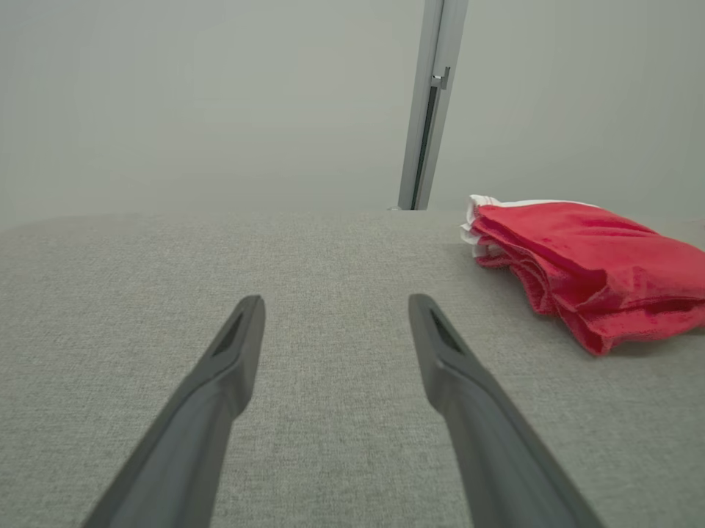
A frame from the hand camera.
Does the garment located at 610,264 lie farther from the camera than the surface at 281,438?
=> yes
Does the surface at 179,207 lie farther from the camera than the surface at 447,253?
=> yes
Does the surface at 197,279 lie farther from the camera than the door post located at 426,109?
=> no
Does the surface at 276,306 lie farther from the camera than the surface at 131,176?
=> no
